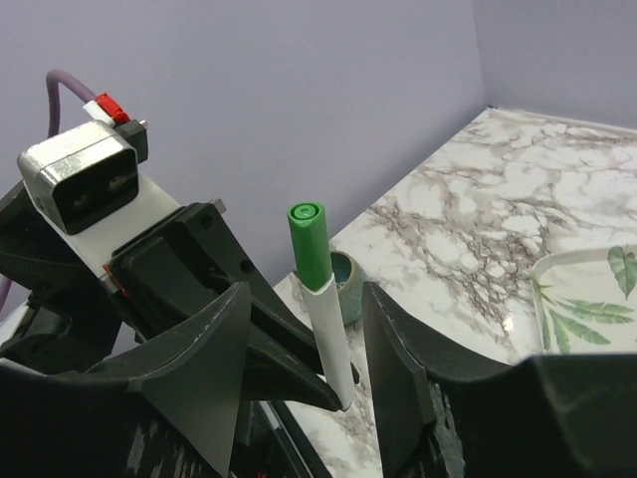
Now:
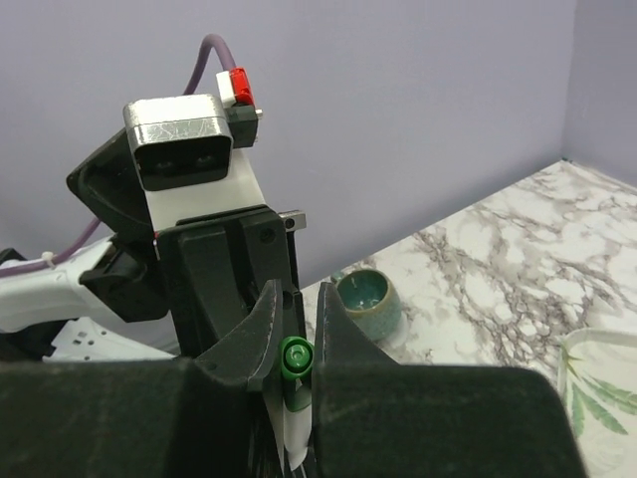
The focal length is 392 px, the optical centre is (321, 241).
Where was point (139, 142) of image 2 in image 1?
moved
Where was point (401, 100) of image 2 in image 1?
[321, 76]
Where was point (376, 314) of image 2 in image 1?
[346, 294]
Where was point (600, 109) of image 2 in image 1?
[510, 50]
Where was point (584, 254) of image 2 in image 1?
[530, 188]
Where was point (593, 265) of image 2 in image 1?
[540, 196]
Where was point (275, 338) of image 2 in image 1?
on the gripper
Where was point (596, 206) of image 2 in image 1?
[530, 141]
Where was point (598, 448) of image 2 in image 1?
hidden
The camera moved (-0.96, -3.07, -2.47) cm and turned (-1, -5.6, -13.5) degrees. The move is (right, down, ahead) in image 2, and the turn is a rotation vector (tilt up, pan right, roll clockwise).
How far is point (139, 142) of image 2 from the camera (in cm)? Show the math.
In image 1: it moved, so can't triangulate
Depth by eye ≈ 15.3 cm
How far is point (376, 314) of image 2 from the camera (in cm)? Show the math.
In image 1: (346, 294)
Lens distortion: small
Corrected for the turn = (346, 294) rotated by (1, 5.6, 13.5) degrees = (372, 296)
Shift in y = 296 - 314 = -18 px
Pixels from centre = 296 - 241 = 55 px
Depth = (focal length * move down - pixels from centre * move ahead) / shift = (392 * (-3.07) - 55 * (-2.47)) / (-18) = (-1203.44 - (-135.85)) / (-18) = -1067.59 / (-18) = 59.3 cm
